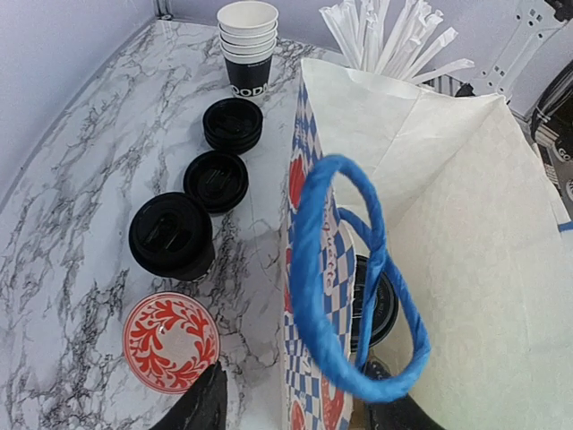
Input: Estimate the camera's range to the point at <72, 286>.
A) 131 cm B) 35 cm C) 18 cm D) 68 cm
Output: B
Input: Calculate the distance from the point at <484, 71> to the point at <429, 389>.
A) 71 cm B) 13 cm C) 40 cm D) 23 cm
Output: C
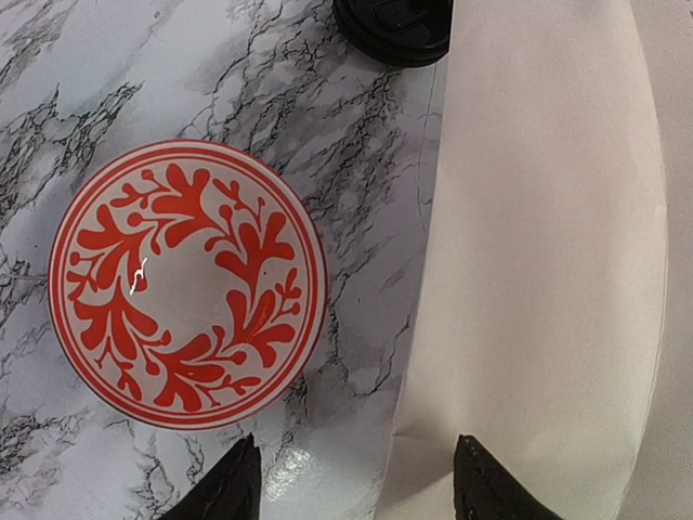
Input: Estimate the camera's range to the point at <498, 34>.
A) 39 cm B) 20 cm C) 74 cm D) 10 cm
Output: D
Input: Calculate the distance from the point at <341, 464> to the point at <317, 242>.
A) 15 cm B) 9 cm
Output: A
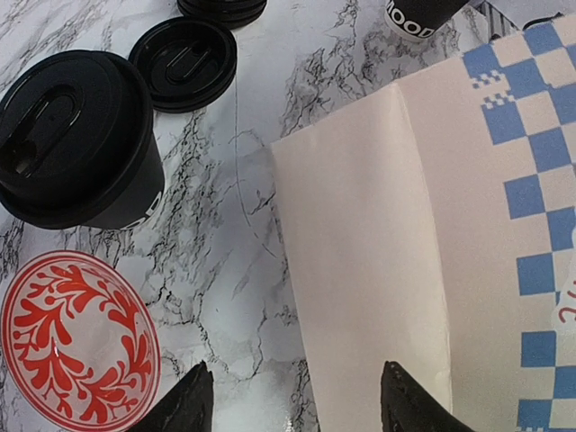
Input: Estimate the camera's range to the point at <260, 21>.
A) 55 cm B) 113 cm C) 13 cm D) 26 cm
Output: D
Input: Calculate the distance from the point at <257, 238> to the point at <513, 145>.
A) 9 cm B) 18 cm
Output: B
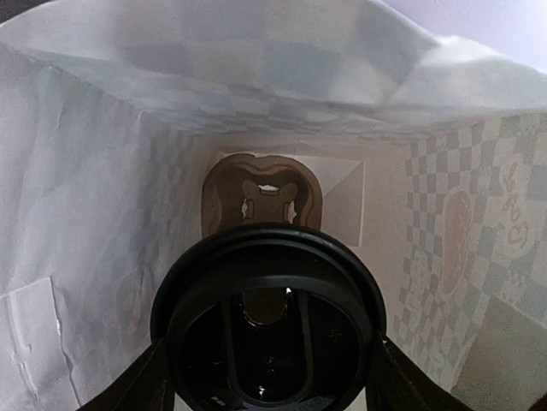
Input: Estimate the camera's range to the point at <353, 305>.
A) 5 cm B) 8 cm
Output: B
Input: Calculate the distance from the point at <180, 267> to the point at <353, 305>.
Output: 5 cm
